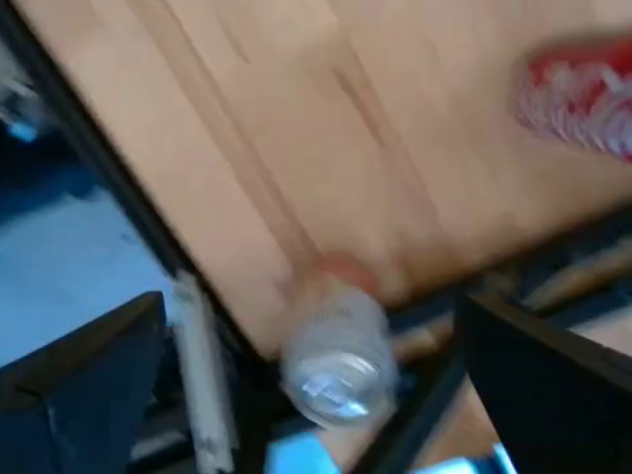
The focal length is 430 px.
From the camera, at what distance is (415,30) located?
0.954 feet

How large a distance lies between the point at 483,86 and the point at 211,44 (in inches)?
7.48

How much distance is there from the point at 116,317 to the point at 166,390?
38.4 centimetres

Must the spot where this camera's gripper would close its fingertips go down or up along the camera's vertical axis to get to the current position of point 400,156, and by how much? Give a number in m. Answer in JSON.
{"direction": "up", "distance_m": 0.077}

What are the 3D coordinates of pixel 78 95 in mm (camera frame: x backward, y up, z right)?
(-311, 108, -182)

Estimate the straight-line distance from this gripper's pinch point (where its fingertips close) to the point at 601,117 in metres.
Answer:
0.179

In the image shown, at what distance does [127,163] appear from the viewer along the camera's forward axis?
329 mm

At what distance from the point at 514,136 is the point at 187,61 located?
23.7cm

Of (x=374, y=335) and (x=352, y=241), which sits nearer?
(x=374, y=335)

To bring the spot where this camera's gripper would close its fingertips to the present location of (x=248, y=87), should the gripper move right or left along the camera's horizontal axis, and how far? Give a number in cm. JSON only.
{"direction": "left", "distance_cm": 4.9}

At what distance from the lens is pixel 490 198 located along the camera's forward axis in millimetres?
327

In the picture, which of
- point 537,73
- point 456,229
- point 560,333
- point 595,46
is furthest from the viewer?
point 456,229

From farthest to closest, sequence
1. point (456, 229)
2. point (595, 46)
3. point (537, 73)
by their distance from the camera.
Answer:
point (456, 229), point (537, 73), point (595, 46)

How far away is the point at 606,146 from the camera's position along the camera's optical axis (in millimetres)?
217

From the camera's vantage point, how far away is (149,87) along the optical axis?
30.8 cm

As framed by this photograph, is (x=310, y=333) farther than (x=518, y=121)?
No

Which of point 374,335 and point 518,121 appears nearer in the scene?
point 374,335

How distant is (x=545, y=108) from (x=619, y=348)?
0.725ft

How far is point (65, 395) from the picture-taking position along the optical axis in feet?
0.198

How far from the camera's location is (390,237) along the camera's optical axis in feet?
1.116

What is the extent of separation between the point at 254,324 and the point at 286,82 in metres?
0.201

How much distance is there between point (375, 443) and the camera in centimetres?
24.8

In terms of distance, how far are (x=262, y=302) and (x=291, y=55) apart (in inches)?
7.70

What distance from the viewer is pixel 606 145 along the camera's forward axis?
216mm

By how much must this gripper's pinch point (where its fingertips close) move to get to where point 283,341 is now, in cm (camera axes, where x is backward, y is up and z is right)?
(-26.7, -7.4, -2.9)

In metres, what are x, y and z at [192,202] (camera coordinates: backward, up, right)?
(-0.337, 0.028, -0.099)

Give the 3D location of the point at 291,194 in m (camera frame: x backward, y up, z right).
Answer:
(-0.331, 0.033, -0.020)
